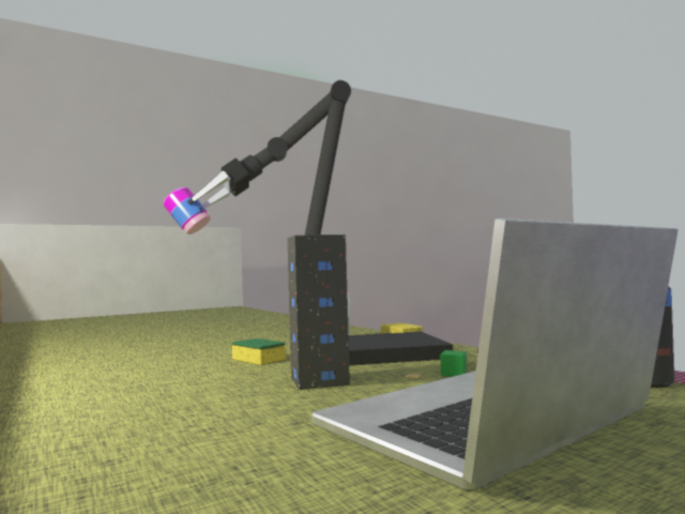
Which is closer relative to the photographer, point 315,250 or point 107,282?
point 315,250

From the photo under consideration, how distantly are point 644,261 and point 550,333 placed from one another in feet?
0.55

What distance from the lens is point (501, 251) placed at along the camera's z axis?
0.33 metres

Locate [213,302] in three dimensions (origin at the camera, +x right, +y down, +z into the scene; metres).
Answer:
(-0.535, 0.189, 2.023)

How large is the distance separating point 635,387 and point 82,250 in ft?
5.87

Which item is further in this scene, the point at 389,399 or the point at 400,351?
the point at 400,351

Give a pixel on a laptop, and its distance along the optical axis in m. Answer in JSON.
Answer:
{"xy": [533, 354], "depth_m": 0.375}

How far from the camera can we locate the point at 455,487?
0.36 metres

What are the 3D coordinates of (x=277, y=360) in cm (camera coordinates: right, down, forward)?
(-11.3, 18.0, 85.2)

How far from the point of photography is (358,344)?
2.828ft

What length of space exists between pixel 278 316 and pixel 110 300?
0.69 metres

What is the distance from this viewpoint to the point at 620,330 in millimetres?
465

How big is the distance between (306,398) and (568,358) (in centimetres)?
32.5

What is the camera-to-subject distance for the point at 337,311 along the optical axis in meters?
0.67

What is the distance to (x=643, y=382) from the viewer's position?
1.717ft

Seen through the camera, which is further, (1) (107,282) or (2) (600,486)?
(1) (107,282)

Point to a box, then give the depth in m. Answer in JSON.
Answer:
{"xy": [318, 311], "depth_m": 0.667}

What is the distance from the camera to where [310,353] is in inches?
26.09

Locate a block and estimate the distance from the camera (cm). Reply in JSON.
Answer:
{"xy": [453, 363], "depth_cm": 70.5}

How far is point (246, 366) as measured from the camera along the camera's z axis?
821 mm
